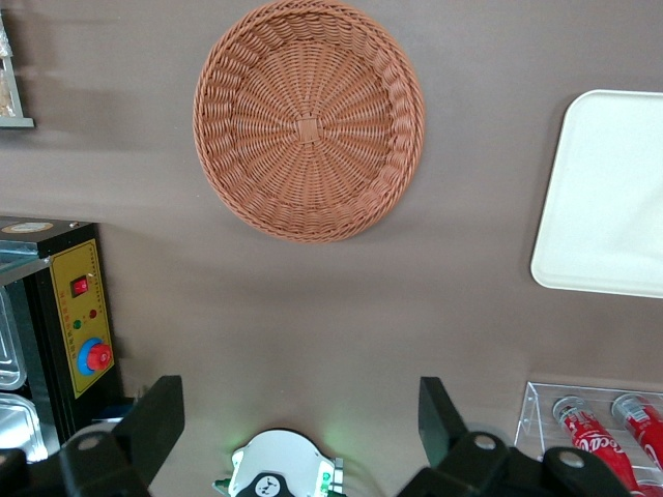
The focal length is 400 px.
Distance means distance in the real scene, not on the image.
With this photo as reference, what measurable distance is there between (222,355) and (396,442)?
0.339 meters

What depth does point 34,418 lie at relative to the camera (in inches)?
23.67

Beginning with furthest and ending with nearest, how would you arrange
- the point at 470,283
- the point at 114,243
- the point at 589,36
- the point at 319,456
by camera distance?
the point at 319,456 → the point at 114,243 → the point at 470,283 → the point at 589,36

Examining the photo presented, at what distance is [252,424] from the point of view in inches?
28.46

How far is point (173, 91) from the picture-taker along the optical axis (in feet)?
1.826

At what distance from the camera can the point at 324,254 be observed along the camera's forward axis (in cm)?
60.7

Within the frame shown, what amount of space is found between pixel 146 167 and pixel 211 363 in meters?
0.341

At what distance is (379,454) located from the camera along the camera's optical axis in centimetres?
71.2

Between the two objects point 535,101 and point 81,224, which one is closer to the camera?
point 535,101

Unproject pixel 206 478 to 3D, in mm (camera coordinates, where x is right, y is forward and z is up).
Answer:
(-249, 778, -439)

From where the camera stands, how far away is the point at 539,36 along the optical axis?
1.600 feet

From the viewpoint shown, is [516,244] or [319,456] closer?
[516,244]

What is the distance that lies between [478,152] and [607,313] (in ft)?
1.013

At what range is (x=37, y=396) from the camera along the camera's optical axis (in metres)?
0.582

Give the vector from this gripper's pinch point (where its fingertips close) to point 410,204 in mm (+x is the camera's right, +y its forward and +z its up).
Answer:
(120, 405, 122)

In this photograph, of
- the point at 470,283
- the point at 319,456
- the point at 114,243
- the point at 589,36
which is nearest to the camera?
the point at 589,36

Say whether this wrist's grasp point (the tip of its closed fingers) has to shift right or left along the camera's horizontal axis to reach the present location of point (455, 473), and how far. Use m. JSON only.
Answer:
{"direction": "right", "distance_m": 0.039}

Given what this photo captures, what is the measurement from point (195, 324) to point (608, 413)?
0.683 m

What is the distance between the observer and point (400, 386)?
2.179 feet

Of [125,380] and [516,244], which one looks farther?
[125,380]

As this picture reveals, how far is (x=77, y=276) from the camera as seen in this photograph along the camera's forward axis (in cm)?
59.4

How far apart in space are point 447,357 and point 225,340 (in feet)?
1.197

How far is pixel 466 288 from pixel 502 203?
0.134 meters

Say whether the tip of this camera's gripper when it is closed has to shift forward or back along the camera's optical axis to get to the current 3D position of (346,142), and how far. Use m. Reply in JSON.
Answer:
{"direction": "forward", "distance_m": 0.381}

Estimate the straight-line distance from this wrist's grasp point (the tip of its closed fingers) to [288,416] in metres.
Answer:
0.598

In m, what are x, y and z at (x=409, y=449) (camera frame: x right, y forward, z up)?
(0.132, 0.702, -0.344)

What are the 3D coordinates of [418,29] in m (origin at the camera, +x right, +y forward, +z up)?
(0.105, 0.500, 0.281)
